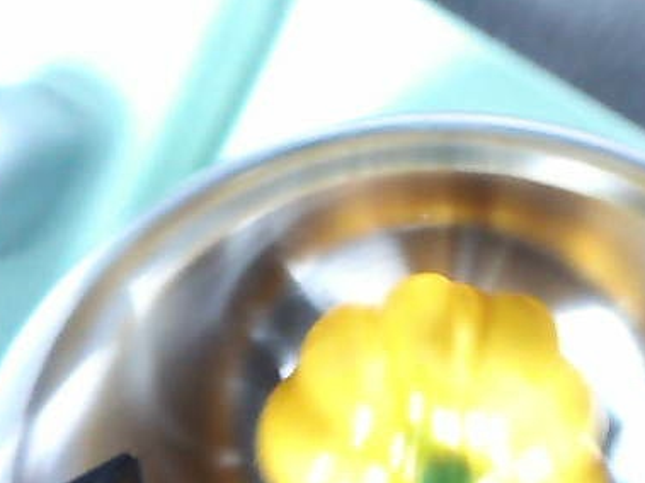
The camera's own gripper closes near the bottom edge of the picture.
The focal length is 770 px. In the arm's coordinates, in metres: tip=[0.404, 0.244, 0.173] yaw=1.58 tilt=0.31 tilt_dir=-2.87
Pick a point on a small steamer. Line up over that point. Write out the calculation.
Small steamer: pixel (171, 329)
Going straight down, the gripper lands at: (440, 430)
Offset right in the picture ≈ -0.064 m
Offset up in the picture ≈ 0.017 m
Picture right, in the arm's axes = (cos(yaw), sin(yaw)) = (cos(1.58), sin(1.58)) = (-0.009, 1.000)
Picture up, in the arm's axes = (-sin(yaw), cos(yaw)) = (-1.000, -0.009)
Move = offset right * picture right + offset up * picture up = -0.064 * (-0.009, 1.000) + 0.017 * (-1.000, -0.009) = (-0.016, -0.064) m
New position = tip + move = (0.404, 0.244) + (-0.016, -0.064) = (0.388, 0.180) m
Length of the move = sqrt((-0.016)^2 + (-0.064)^2) = 0.066 m
Lined up before moving (within 0.02 m)? 0.066 >= 0.02, so no
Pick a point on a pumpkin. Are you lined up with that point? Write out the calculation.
Pumpkin: pixel (436, 475)
Going straight down, the gripper lands at: (440, 430)
Offset right in the picture ≈ -0.001 m
Offset up in the picture ≈ -0.009 m
Picture right, in the arm's axes = (cos(yaw), sin(yaw)) = (cos(1.58), sin(1.58)) = (-0.009, 1.000)
Picture up, in the arm's axes = (-sin(yaw), cos(yaw)) = (-1.000, -0.009)
Move = offset right * picture right + offset up * picture up = -0.001 * (-0.009, 1.000) + (-0.009) * (-1.000, -0.009) = (0.009, -0.001) m
New position = tip + move = (0.404, 0.244) + (0.009, -0.001) = (0.413, 0.243) m
Length of the move = sqrt(0.009^2 + (-0.001)^2) = 0.009 m
Lined up (within 0.02 m)? 0.009 < 0.02, so yes
